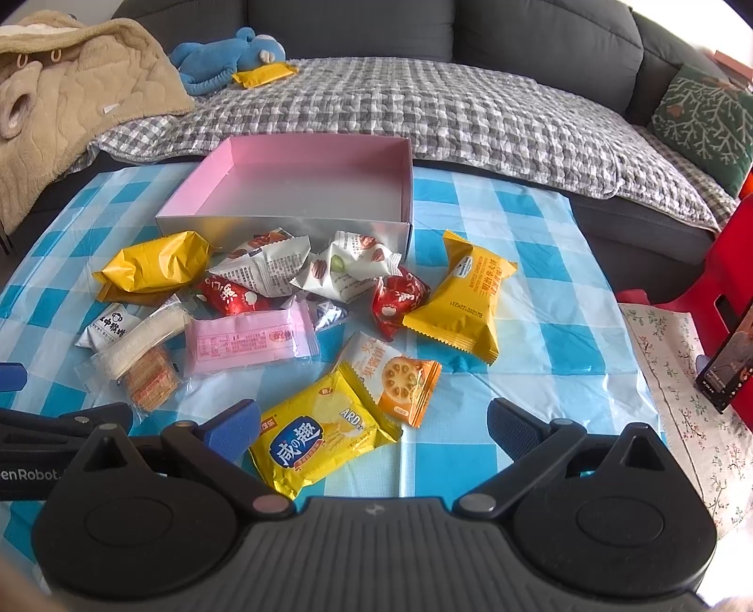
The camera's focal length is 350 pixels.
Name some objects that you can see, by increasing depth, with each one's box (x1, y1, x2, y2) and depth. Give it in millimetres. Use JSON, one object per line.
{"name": "yellow snack package", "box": [249, 362, 402, 499], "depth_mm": 192}
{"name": "clear plastic snack package", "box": [120, 345, 181, 413], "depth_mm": 213}
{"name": "pink snack package", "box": [184, 298, 319, 377], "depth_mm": 226}
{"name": "orange white snack package", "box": [338, 332, 441, 427], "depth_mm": 229}
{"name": "yellow snack package", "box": [403, 230, 517, 364], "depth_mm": 244}
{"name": "white snack package", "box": [290, 242, 375, 303], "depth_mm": 246}
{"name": "white snack package", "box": [91, 296, 192, 380], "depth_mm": 247}
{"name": "white snack package", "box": [208, 236, 311, 298], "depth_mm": 249}
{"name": "red candy wrapper", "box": [198, 275, 272, 316], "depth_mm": 252}
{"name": "white snack package", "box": [75, 303, 141, 353], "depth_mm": 253}
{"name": "red candy wrapper", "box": [372, 266, 430, 341], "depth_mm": 255}
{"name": "white snack package", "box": [334, 231, 401, 280], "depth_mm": 255}
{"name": "yellow snack package", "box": [93, 231, 211, 293], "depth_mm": 260}
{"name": "pink box", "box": [156, 133, 412, 254], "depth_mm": 402}
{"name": "yellow snack package", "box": [232, 62, 298, 89], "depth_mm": 556}
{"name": "blue plush toy", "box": [169, 27, 286, 96], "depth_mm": 579}

